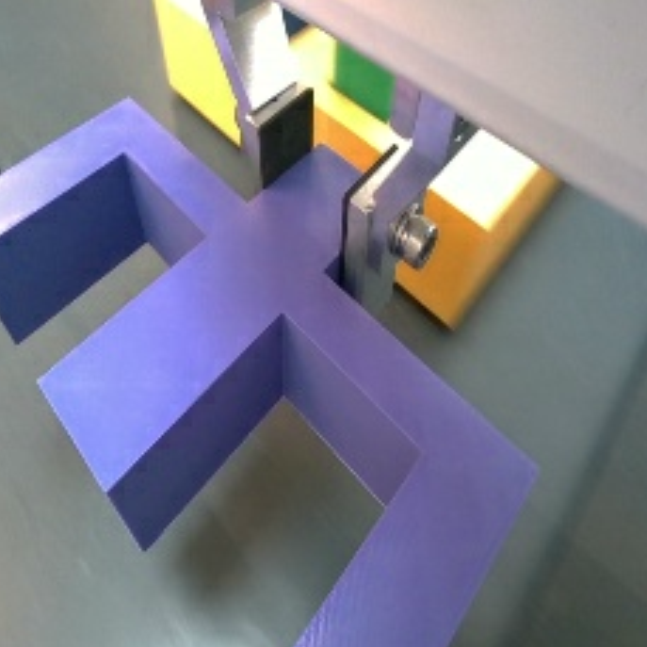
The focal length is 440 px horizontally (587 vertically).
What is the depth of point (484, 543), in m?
0.094
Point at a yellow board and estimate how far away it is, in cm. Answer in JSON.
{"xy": [490, 193], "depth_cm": 18.4}
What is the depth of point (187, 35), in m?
0.263
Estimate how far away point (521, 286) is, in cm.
23.4
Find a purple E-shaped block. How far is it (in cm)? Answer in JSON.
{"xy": [250, 315], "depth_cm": 12.0}
